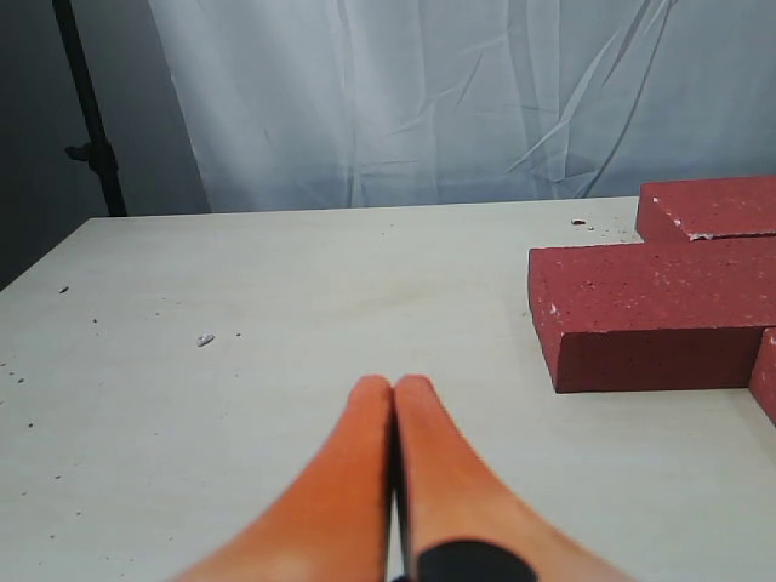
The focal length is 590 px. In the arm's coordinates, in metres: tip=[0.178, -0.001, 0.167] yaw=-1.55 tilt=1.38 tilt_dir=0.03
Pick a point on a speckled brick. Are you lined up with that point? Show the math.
Speckled brick: pixel (764, 375)
Spot straight below the gripper: below the image
Offset right in the image ≈ 0.230 m
Offset up in the image ≈ 0.201 m
Image right, in the arm's axes = (cos(yaw), sin(yaw)) = (cos(-1.55), sin(-1.55)) = (0.021, -1.000)
Image up, in the arm's axes = (-sin(yaw), cos(yaw)) = (1.000, 0.021)
Move = offset right × image right + offset up × image up = 0.230 × (0.021, -1.000) + 0.201 × (1.000, 0.021) = (0.206, -0.226) m
Goal = tip + move = (0.178, -0.001) + (0.206, -0.226) = (0.384, -0.227) m
Distance to move = √(0.206² + (-0.226)²) = 0.306 m
Lined up (within 0.02 m)? 0.306 ≥ 0.02, so no
